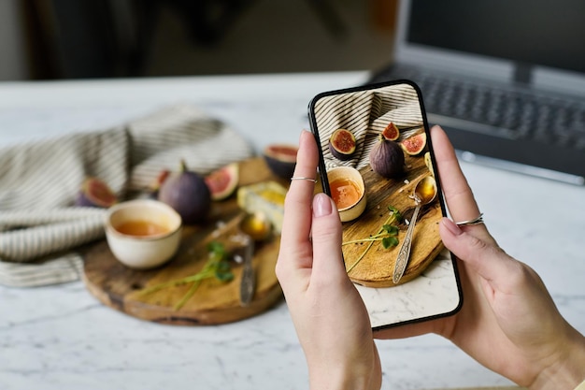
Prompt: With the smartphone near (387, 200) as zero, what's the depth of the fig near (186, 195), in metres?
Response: 0.208

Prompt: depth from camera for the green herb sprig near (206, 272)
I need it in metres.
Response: 0.939

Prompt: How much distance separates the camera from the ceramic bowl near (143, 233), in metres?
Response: 0.973

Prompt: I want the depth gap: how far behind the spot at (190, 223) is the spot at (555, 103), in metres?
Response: 0.154

